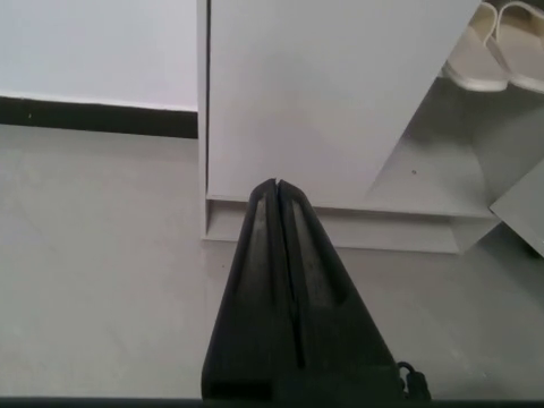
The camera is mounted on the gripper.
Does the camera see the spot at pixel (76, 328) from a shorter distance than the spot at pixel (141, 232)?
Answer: yes
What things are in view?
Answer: Cabinet, shoes, floor, wall, black gripper
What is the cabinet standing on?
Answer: The floor
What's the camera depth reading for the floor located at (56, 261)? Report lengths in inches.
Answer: roughly 19.8 inches
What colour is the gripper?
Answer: Black
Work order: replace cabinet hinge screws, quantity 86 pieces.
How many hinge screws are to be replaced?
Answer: The work order lists 86 pieces.
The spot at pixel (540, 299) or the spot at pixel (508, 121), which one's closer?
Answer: the spot at pixel (508, 121)
